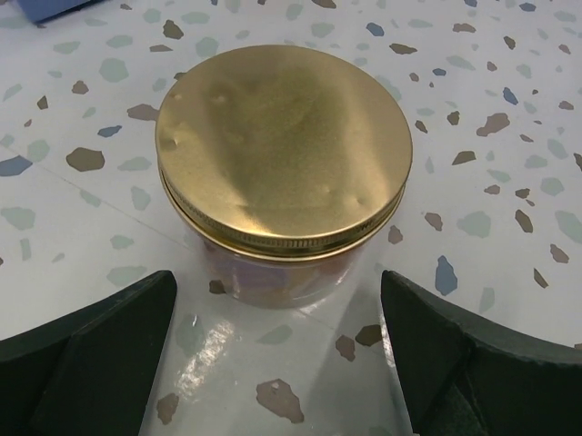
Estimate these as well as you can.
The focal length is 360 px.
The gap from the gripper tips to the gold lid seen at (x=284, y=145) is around 62 millimeters.
